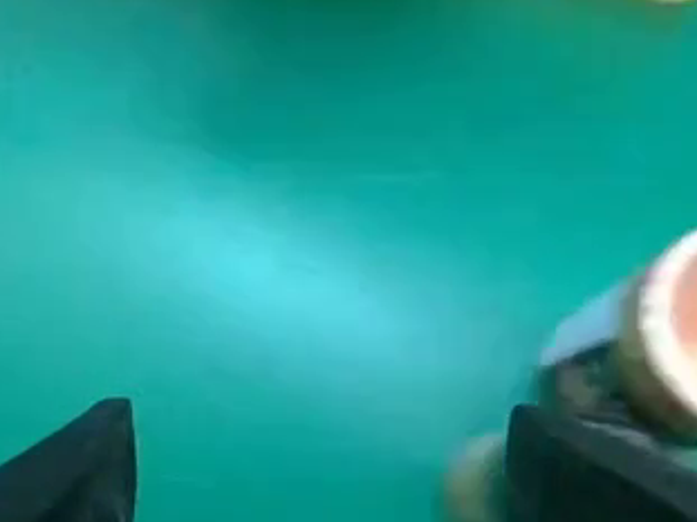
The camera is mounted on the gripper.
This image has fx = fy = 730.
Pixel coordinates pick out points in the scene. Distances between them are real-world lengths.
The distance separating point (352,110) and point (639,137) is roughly 12.4 centimeters.
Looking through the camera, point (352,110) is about 33.1 centimeters away.
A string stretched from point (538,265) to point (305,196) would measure 10.2 centimeters.
